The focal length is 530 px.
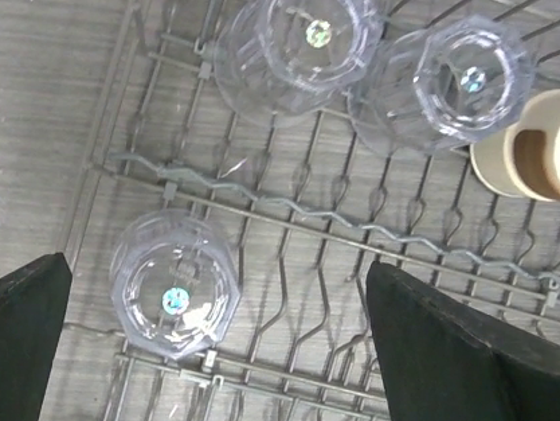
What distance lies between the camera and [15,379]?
106mm

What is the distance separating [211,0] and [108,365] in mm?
259

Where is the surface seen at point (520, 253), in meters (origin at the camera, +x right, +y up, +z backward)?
(0.177, -0.032, -0.408)

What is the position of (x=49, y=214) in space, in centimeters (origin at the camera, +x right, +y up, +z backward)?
(-15.5, -0.3, -33.9)

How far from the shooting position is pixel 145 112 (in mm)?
349

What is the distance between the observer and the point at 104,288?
0.348m

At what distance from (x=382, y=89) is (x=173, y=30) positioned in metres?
0.146

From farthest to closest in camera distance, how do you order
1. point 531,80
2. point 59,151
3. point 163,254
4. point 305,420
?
point 305,420 > point 59,151 > point 531,80 > point 163,254

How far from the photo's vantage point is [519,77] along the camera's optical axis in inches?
11.64

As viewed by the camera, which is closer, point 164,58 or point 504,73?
point 504,73

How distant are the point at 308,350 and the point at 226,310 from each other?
0.422 ft

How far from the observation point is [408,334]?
119 millimetres

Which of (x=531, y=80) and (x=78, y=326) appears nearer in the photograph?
(x=531, y=80)

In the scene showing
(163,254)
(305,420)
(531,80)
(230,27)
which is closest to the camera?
(163,254)

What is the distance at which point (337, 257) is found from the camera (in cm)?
38.0

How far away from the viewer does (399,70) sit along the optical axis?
0.298 m

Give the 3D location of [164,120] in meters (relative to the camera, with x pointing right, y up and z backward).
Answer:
(-0.079, 0.061, -0.352)

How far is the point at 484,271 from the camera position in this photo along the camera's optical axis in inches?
15.82

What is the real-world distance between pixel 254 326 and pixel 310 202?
0.096 m

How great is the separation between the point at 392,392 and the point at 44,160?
28.7 cm

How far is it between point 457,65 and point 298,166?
12.5cm

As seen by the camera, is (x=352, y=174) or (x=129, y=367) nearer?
(x=129, y=367)

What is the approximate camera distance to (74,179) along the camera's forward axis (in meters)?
0.342
